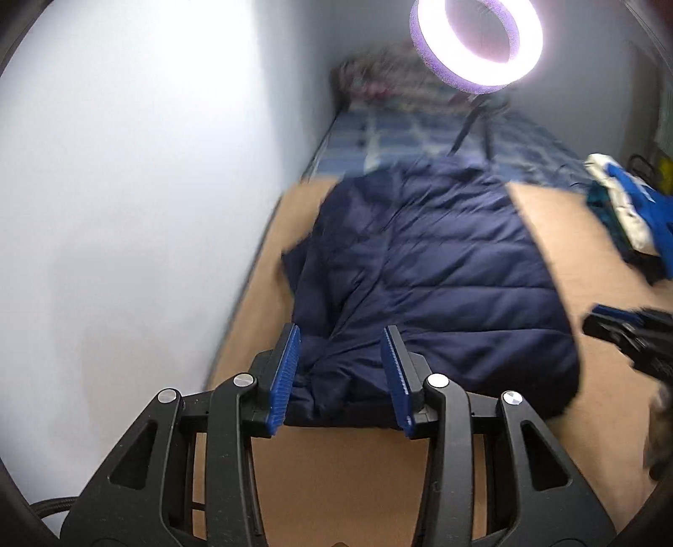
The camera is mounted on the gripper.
- Is the spot at (388,236) out past 44 centimeters from the camera? Answer in JSON.
- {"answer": false}
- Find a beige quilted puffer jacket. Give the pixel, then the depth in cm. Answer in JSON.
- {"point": null, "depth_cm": null}
- Depth of the wall located at (147,189) from the viewer in cm? Roughly is fine. Answer in JSON.
- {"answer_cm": 18}
